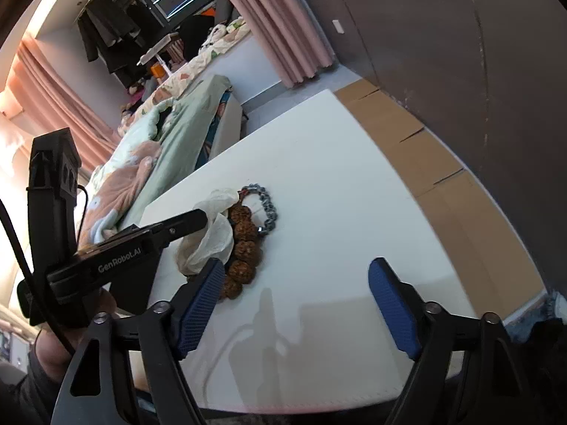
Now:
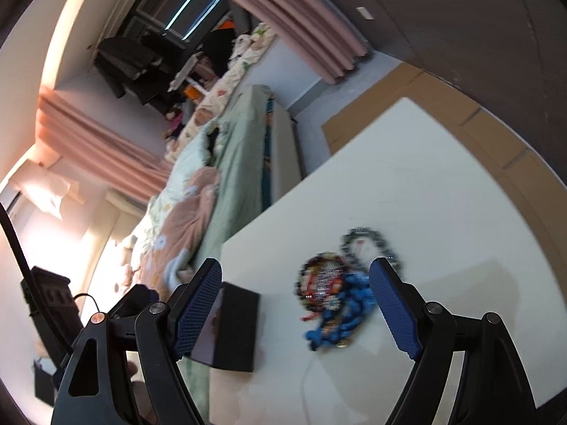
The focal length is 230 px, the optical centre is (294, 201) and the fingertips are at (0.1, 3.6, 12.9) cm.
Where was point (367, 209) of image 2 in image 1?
[266, 174]
